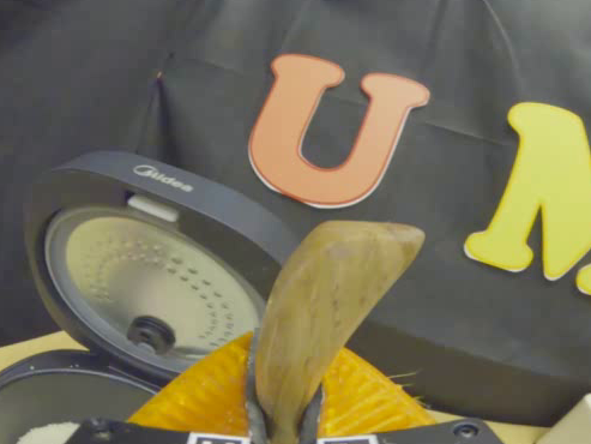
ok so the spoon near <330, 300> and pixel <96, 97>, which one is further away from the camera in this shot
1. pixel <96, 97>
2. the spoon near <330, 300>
1. pixel <96, 97>
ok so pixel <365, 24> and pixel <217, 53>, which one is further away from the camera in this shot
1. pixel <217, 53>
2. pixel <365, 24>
1. pixel <217, 53>
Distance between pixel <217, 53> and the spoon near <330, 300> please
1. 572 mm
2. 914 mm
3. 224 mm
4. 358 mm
2. 914 mm
